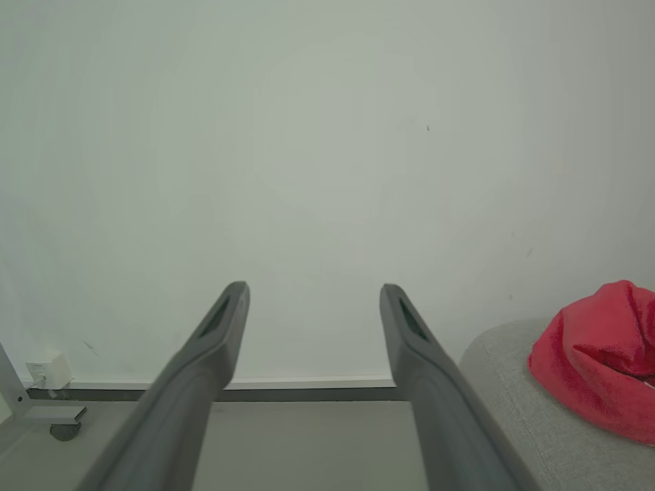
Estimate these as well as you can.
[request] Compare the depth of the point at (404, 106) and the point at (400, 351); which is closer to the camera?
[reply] The point at (400, 351).
